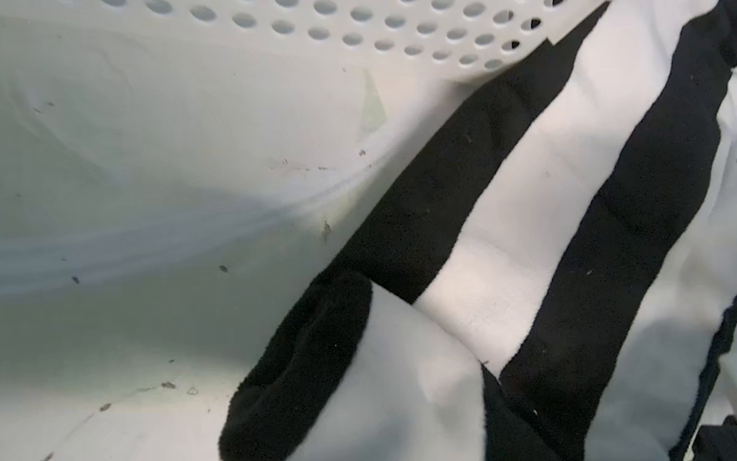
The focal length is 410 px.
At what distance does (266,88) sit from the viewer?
205 millimetres

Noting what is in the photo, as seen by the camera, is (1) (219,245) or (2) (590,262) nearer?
(1) (219,245)

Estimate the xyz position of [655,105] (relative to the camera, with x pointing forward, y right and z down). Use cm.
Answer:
(25.1, 18.5, -7.5)

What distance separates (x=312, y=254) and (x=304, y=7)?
0.308 feet

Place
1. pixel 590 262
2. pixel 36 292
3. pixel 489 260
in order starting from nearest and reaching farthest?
pixel 36 292
pixel 489 260
pixel 590 262

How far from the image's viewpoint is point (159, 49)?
0.644ft

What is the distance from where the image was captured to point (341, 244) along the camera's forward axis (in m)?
0.202

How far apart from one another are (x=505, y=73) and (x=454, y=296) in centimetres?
11.3

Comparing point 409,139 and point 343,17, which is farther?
point 409,139

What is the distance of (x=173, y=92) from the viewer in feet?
0.640

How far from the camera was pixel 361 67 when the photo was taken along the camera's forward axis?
0.219 metres

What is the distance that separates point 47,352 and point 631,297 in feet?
0.937

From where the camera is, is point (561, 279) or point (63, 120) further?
point (561, 279)

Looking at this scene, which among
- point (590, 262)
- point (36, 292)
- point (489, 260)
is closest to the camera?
point (36, 292)

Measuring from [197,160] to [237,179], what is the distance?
0.66 inches

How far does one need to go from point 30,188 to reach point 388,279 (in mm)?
138

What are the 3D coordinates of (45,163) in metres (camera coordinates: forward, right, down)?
(0.179, -0.119, -0.022)

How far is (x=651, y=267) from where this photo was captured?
23.8 cm

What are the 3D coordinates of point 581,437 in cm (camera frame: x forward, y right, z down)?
(20.3, 11.7, 10.7)

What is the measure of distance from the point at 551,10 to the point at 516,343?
0.475ft

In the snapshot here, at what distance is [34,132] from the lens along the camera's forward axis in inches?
7.10

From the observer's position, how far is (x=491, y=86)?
214mm

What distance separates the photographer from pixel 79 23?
7.25 inches
